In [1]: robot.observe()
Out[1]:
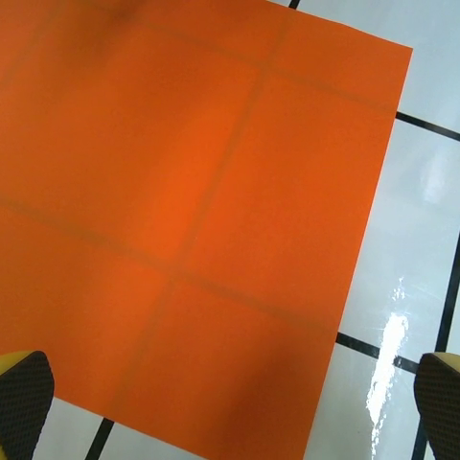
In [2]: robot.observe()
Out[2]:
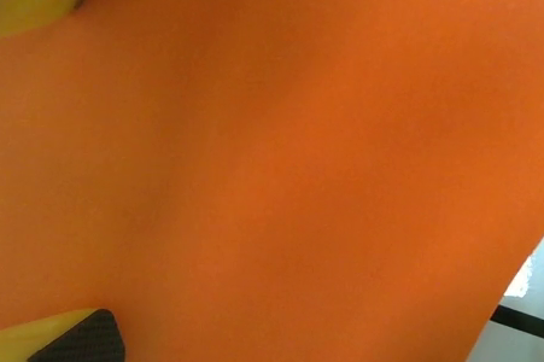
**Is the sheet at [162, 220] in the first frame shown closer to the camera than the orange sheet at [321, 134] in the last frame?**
no

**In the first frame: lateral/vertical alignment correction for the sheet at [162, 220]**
1.1 inches left, 0.4 inches up

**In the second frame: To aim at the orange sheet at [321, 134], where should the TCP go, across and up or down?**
0.2 inches left, 1.2 inches up

